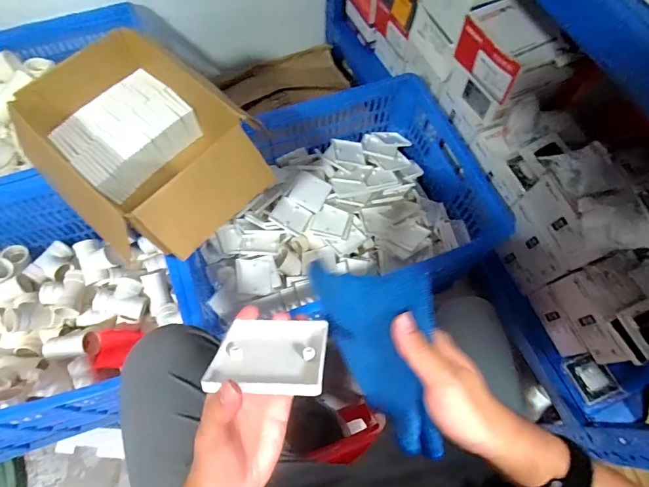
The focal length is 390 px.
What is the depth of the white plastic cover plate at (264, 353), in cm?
31.3
